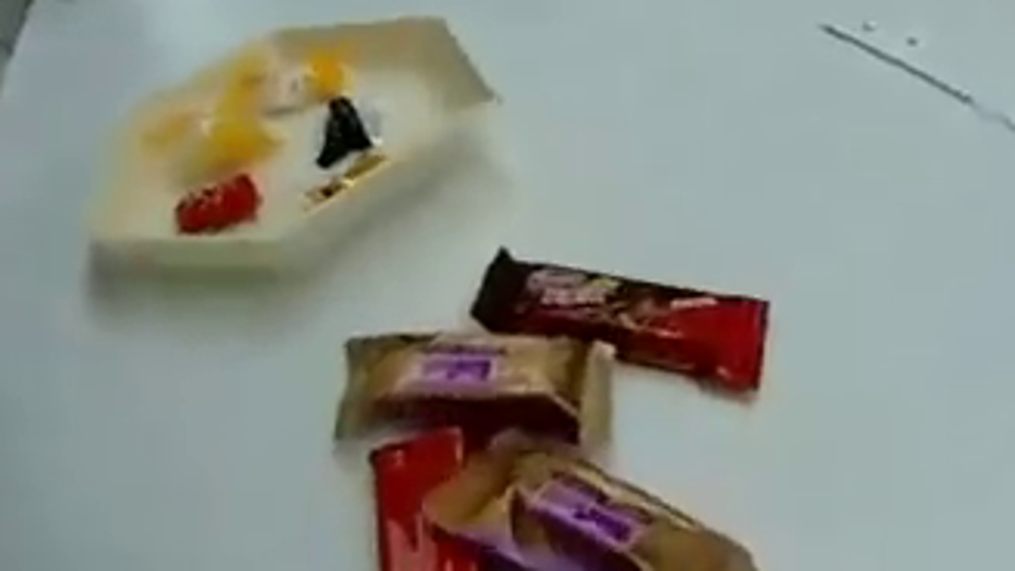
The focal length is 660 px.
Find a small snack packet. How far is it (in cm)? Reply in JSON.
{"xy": [482, 383], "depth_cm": 18.4}
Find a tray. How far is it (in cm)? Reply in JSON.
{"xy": [420, 94], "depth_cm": 32.0}
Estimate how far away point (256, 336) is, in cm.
22.4
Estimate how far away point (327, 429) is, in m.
0.197
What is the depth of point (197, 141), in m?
0.270
